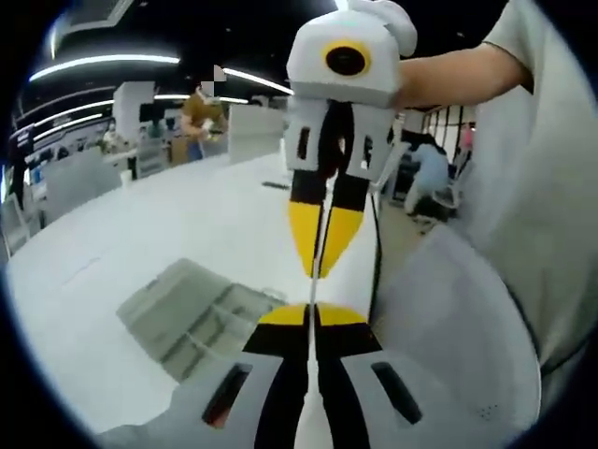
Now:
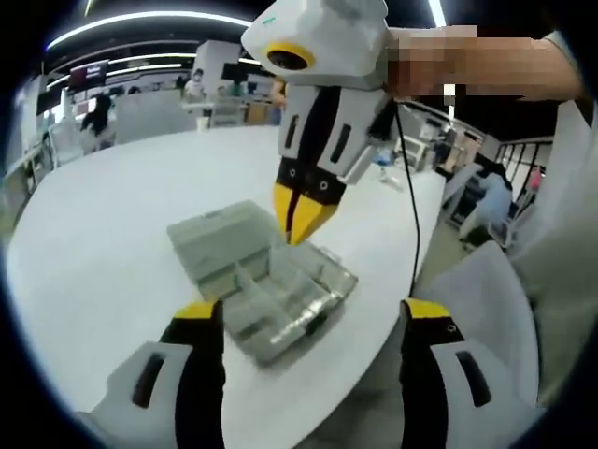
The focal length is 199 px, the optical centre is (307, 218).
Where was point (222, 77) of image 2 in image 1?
[140, 119]
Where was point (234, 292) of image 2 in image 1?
[198, 358]
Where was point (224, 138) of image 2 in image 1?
[150, 189]
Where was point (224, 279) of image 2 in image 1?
[184, 350]
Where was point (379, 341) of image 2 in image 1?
hidden
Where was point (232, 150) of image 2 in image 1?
[158, 200]
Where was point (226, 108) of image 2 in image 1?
[149, 151]
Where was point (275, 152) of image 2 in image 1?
[200, 191]
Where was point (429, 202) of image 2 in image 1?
hidden
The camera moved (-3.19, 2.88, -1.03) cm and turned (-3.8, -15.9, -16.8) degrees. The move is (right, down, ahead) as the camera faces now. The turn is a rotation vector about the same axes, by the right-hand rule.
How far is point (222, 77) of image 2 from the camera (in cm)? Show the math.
Match in image 1: (140, 119)
Lens distortion: too large to triangulate
Depth by eye ≈ 290.3 cm
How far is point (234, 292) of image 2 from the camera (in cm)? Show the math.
Match in image 1: (198, 358)
Lens distortion: too large to triangulate
Depth by eye ≈ 23.4 cm
